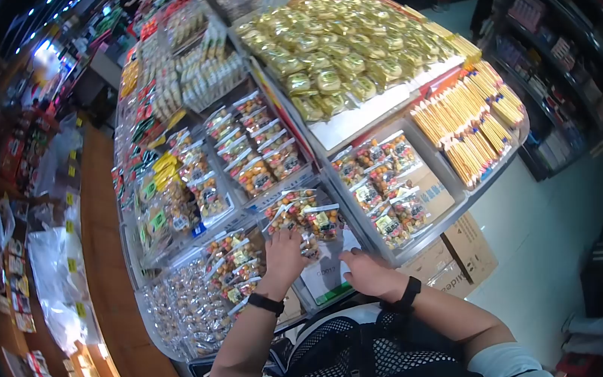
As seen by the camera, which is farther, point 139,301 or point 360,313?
point 139,301

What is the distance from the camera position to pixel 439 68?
1.688 ft

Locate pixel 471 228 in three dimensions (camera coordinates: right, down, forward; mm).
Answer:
(806, 194, 871)

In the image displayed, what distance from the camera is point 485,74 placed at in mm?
530

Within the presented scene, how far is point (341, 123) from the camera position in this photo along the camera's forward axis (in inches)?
20.95

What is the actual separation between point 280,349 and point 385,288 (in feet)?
1.528

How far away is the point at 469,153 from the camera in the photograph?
49.4 cm

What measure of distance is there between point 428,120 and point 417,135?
0.056 metres

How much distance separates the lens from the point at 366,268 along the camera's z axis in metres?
0.384

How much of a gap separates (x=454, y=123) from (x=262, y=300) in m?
0.642

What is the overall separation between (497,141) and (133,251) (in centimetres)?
127.3

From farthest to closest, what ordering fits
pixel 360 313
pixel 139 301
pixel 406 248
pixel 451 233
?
pixel 451 233 > pixel 139 301 > pixel 406 248 > pixel 360 313

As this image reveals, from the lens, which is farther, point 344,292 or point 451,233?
point 451,233

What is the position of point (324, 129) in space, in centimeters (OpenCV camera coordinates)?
(5.6, -14.0, 53.6)

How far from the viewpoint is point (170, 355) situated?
1.703ft

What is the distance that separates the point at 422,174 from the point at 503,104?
391 millimetres

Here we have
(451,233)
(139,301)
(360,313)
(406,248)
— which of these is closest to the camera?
(360,313)

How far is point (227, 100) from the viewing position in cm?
61.0

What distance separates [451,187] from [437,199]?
0.053 meters

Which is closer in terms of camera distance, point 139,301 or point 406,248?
point 406,248

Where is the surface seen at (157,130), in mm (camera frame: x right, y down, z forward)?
(-420, -166, 564)

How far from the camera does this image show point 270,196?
57.0 cm

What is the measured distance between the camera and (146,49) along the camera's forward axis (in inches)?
29.43
